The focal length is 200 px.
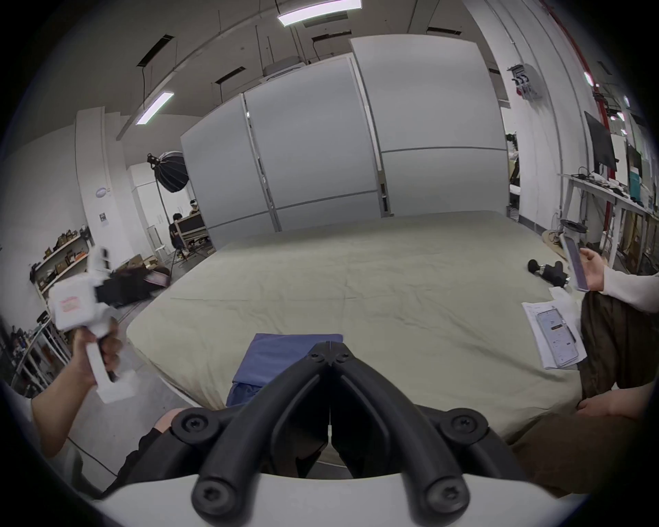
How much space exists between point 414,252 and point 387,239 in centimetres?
17.6

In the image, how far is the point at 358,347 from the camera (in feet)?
1.327

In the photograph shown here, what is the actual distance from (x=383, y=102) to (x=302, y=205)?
3.631 feet

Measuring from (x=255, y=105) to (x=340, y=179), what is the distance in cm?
106.7

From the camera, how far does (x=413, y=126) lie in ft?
3.823

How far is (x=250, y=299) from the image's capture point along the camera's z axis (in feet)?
2.173

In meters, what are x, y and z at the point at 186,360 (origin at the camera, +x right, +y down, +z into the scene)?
(-0.426, 0.286, 0.435)

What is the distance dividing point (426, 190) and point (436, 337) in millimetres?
1378

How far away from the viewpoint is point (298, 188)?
1605mm

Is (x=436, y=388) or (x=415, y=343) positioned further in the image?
(x=415, y=343)

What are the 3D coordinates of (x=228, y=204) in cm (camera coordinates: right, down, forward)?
(-104.8, -61.9, 180.3)

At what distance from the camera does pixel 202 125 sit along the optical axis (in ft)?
4.623

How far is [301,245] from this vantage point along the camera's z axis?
1020 millimetres

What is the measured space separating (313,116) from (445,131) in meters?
1.062

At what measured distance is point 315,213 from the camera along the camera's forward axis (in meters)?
1.688

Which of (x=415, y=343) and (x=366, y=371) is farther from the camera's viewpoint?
(x=415, y=343)

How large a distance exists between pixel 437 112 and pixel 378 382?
1.769 meters

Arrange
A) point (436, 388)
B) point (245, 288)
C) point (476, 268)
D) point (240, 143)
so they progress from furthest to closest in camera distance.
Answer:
point (240, 143) > point (245, 288) > point (476, 268) > point (436, 388)

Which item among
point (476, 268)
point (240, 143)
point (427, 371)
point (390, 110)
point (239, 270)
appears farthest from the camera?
point (240, 143)

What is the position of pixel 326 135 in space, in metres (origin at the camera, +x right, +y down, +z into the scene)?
(-0.023, -1.027, 1.349)

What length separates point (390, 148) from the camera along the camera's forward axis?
4.237 feet

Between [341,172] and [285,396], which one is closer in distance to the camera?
[285,396]

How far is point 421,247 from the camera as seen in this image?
2.388ft
